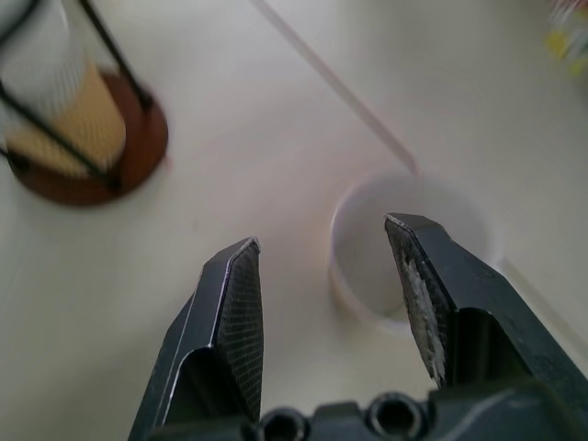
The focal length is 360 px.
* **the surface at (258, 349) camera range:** 81 millimeters
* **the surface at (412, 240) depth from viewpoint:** 79 millimeters
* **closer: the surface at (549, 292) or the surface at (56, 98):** the surface at (56, 98)
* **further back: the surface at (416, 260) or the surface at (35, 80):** the surface at (35, 80)
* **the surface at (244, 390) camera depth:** 68 millimeters
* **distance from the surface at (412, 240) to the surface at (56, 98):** 184 millimeters
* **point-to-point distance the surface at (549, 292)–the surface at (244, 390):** 251 millimeters
